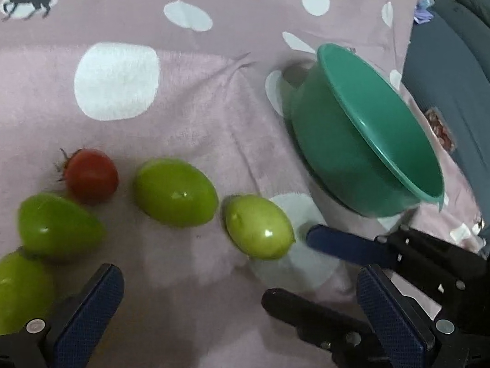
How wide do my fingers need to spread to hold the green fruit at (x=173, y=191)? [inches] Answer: 2.0in
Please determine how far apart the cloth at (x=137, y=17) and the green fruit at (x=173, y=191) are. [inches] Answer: 8.8in
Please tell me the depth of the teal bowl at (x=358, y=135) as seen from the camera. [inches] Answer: 7.8in
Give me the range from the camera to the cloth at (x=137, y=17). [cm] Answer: 25.1cm
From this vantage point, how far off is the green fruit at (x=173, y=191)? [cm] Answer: 14.5cm
